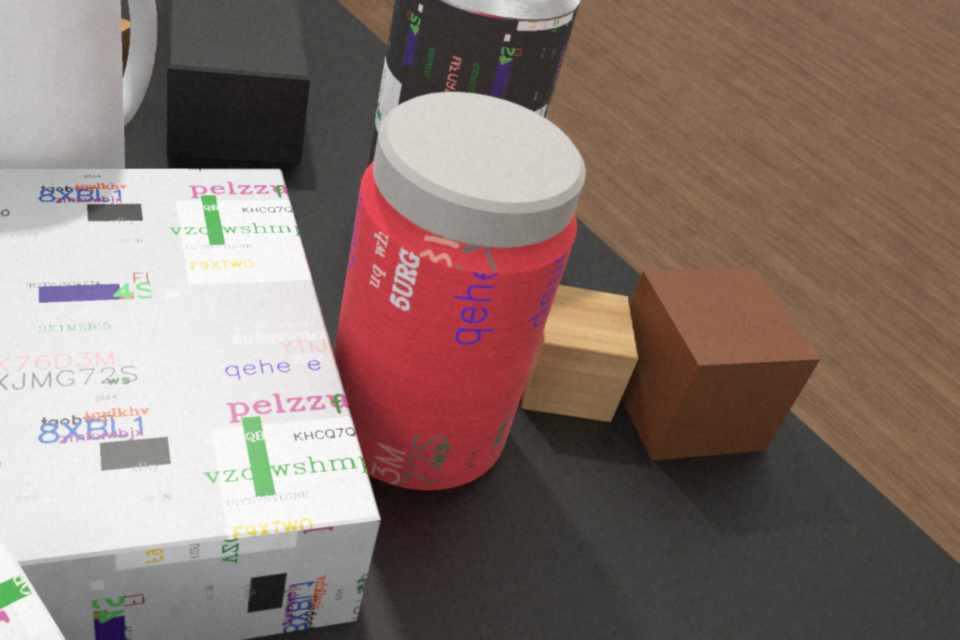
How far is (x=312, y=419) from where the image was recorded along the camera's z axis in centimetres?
27.6

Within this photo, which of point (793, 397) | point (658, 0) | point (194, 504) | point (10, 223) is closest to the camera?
point (194, 504)

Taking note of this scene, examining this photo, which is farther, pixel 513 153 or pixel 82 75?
pixel 82 75

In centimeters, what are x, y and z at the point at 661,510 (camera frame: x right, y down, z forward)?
(6.3, 6.6, 34.5)

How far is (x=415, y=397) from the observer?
294 millimetres

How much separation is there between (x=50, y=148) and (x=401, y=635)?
197 millimetres

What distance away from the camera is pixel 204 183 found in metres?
0.346

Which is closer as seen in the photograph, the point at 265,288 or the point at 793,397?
the point at 265,288

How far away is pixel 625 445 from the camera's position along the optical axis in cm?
36.4

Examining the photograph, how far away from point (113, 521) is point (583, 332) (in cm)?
17.5

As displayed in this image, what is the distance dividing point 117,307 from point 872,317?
1.632 m

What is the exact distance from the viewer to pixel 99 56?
0.328 metres

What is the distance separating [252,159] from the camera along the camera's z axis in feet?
1.461

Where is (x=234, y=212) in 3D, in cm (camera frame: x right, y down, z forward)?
(-8.3, -3.6, 33.7)

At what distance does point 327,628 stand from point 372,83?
1.048 feet

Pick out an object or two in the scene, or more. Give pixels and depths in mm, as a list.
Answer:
- block (582, 356): 349 mm

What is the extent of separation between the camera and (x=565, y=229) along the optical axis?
28.0 cm

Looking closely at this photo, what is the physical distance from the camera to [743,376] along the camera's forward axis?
34.1 centimetres
